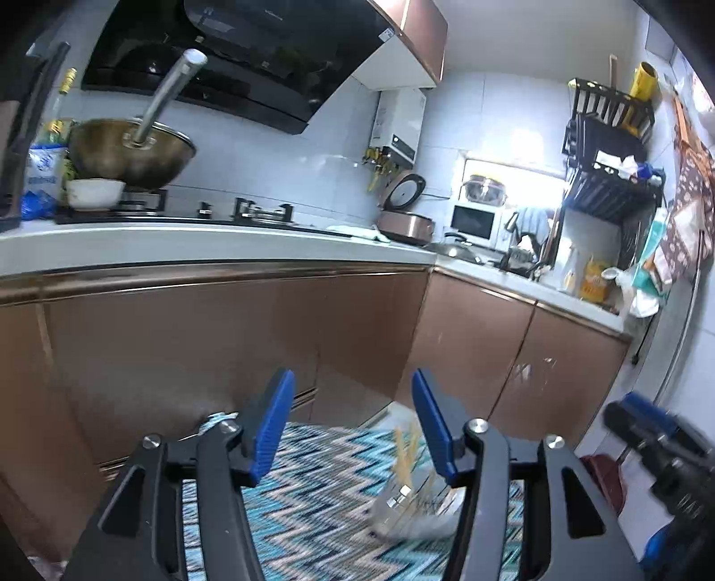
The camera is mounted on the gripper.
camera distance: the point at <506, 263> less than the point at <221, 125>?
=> No.
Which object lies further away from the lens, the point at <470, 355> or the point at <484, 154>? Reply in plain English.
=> Of the point at <470, 355> and the point at <484, 154>, the more distant from the viewpoint is the point at <484, 154>.
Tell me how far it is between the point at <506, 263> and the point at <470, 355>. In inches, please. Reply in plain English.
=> As the crow flies, the point at <506, 263> to the point at <470, 355> is 15.4 inches.
